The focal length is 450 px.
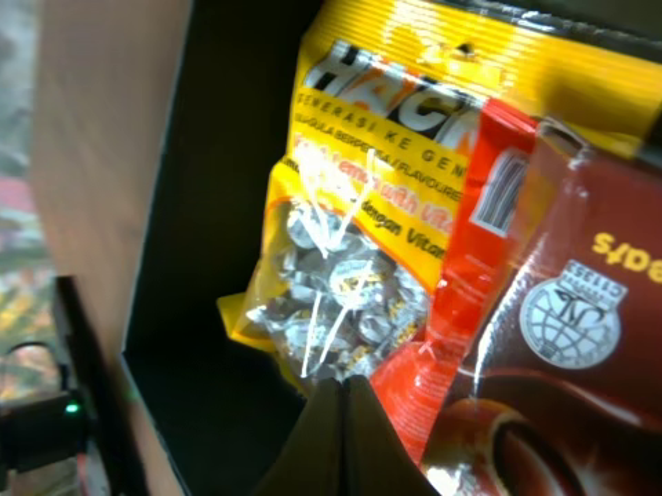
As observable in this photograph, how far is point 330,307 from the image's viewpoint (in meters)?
0.168

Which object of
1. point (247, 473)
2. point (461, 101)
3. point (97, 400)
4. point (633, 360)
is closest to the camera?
point (633, 360)

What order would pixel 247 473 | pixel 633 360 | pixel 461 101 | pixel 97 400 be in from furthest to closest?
pixel 97 400, pixel 247 473, pixel 461 101, pixel 633 360

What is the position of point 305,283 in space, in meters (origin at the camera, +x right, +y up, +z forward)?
(-0.010, -0.014, 0.175)

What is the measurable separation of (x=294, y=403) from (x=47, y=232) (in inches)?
26.02

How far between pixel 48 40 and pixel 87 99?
0.237m

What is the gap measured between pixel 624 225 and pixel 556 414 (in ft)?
0.122

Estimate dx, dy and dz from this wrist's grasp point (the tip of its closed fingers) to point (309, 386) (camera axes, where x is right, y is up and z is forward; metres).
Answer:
(-0.010, -0.022, 0.088)

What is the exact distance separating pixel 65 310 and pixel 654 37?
0.609 meters

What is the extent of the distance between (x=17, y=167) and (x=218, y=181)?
1080mm

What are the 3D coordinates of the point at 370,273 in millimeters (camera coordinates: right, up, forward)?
(13, -9, 152)

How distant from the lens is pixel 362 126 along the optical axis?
0.479 feet

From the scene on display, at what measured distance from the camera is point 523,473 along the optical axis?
0.088 meters

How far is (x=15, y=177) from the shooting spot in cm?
103.3

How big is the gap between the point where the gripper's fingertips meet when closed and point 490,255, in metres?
0.050

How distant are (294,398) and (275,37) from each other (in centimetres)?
15.2

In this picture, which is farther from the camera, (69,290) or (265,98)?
(69,290)

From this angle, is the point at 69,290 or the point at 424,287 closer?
the point at 424,287

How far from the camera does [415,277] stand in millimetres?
138

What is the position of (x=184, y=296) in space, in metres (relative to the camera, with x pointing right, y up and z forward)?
(-0.068, -0.023, 0.208)

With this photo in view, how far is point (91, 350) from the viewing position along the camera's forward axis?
1.678 feet

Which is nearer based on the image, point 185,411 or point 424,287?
point 424,287

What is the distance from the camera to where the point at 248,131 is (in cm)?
18.8

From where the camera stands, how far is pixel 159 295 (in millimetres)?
200

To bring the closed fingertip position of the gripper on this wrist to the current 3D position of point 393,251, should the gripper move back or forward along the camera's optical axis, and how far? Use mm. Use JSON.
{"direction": "forward", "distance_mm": 48}

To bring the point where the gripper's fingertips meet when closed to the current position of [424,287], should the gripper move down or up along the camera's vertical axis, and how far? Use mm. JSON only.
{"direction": "up", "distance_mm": 22}

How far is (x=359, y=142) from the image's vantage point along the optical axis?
0.478ft
